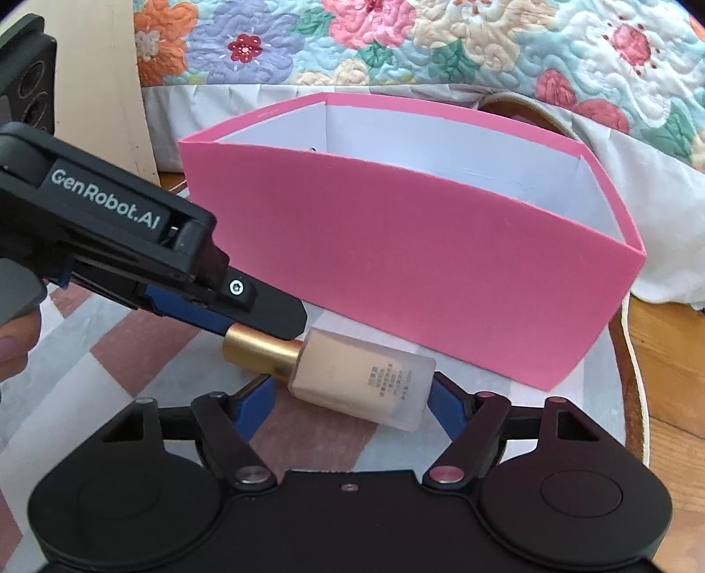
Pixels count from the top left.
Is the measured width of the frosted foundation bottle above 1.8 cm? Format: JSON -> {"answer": true}
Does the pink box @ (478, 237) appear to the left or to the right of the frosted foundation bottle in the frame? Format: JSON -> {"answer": "right"}
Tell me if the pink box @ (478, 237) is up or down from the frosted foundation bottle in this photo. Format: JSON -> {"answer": "up"}
